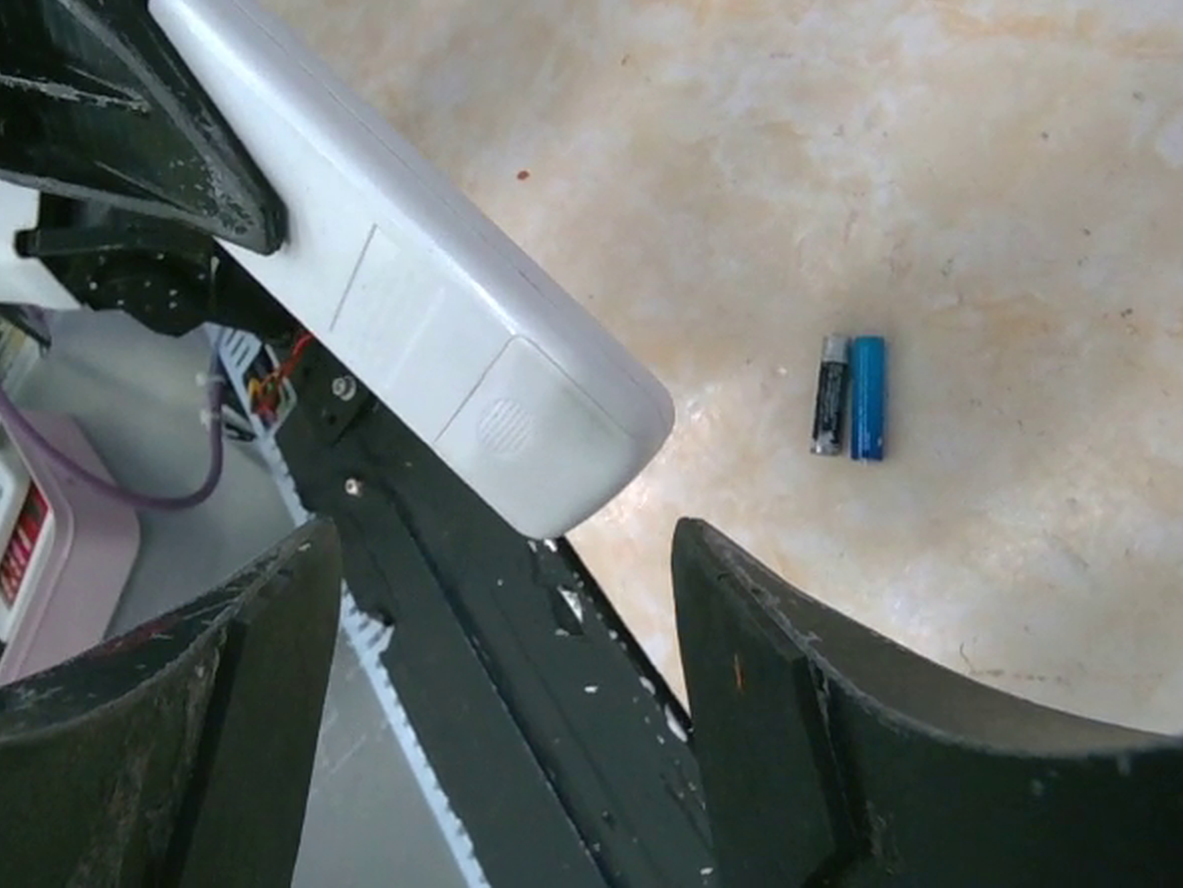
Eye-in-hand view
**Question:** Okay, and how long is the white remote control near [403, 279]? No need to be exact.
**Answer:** roughly 0.11 m

